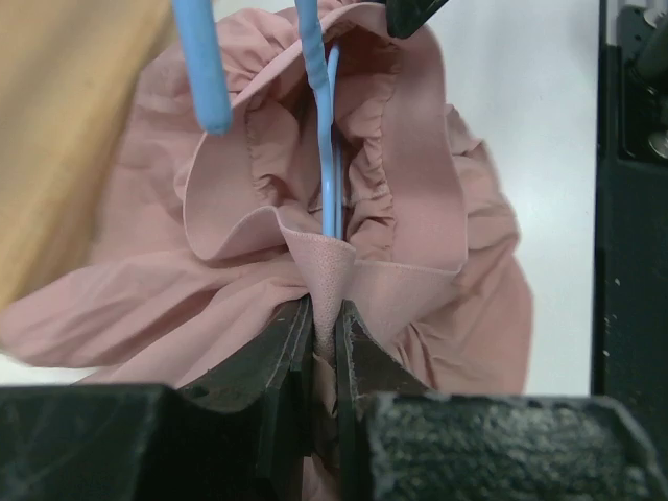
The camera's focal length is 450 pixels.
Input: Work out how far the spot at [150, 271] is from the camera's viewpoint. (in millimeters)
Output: 259
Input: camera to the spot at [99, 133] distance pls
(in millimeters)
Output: 332
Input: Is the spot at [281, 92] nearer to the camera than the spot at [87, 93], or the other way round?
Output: spot at [281, 92]
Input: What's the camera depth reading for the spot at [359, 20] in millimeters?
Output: 177
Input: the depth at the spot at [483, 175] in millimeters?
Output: 351
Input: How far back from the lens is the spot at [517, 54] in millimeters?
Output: 436
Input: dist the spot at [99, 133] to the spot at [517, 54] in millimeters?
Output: 379
